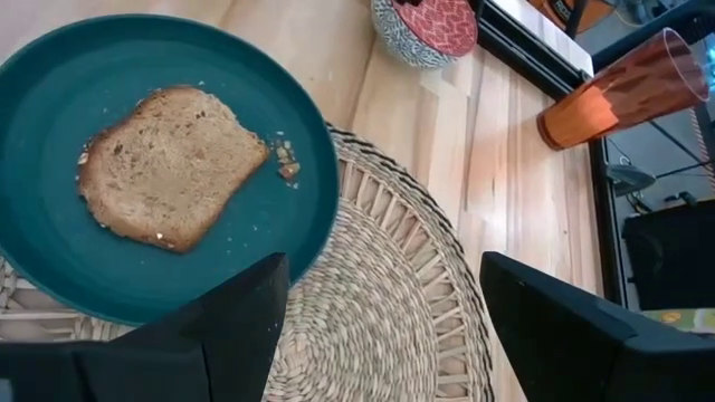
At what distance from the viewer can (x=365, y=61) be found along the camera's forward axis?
37.0 cm

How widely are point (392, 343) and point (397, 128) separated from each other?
0.661 feet

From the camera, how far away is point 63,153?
20.2 cm

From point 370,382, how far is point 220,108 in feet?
0.736

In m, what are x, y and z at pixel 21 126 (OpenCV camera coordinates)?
(-0.175, -0.041, 0.188)

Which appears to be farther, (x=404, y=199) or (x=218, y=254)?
(x=404, y=199)

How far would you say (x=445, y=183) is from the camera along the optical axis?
37.4 centimetres

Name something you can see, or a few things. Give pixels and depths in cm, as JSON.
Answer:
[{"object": "large round woven straw placemat", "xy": [390, 302], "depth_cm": 29.4}, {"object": "teal plate", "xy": [67, 101], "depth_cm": 20.5}, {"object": "brown toast slice", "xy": [168, 162], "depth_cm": 22.4}]

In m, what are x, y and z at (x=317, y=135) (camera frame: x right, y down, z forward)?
(-0.028, -0.052, 0.273)

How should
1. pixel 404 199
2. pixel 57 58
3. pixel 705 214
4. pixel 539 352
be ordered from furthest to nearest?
pixel 705 214
pixel 404 199
pixel 57 58
pixel 539 352

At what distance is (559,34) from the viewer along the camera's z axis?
62.0 cm

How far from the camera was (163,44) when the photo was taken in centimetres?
23.5

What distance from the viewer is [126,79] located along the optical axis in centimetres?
22.5

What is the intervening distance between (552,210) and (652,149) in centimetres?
317.9

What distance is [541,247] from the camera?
1.384 ft

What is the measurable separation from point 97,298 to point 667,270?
2.438m

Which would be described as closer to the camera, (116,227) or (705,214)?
(116,227)

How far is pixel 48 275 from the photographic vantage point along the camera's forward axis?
6.87 inches
